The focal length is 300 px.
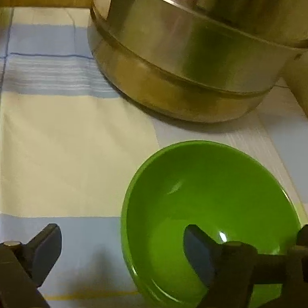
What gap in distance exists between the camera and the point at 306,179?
382 mm

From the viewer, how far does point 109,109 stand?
1.115 feet

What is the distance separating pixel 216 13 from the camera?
0.759ft

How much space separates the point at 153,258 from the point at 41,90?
22.3cm

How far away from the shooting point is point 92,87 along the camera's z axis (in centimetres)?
35.1

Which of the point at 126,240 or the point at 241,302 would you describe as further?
the point at 126,240

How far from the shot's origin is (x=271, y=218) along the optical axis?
242 mm

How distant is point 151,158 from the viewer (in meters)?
0.216

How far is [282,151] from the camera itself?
39.8 centimetres

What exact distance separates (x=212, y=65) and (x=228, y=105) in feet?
0.202

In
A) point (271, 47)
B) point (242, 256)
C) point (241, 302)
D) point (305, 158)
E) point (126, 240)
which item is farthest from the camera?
point (305, 158)

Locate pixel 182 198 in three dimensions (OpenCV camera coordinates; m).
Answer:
(0.025, 0.039, 0.261)

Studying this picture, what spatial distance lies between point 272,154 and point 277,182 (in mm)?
157

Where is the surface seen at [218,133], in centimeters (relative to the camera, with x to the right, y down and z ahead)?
(8.1, -2.6, 37.3)

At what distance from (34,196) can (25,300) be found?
20.5 cm

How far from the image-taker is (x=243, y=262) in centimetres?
8.8

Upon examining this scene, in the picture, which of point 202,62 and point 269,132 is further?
point 269,132

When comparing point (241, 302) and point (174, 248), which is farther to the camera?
point (174, 248)

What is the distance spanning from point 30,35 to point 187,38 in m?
0.245

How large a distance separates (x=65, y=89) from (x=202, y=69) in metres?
0.162

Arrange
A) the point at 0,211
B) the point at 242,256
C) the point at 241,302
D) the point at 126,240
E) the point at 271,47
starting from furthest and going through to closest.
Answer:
the point at 271,47, the point at 0,211, the point at 126,240, the point at 242,256, the point at 241,302

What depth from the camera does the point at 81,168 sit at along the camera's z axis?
28.5cm

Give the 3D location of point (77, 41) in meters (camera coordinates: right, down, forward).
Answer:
(-0.106, -0.160, 0.394)
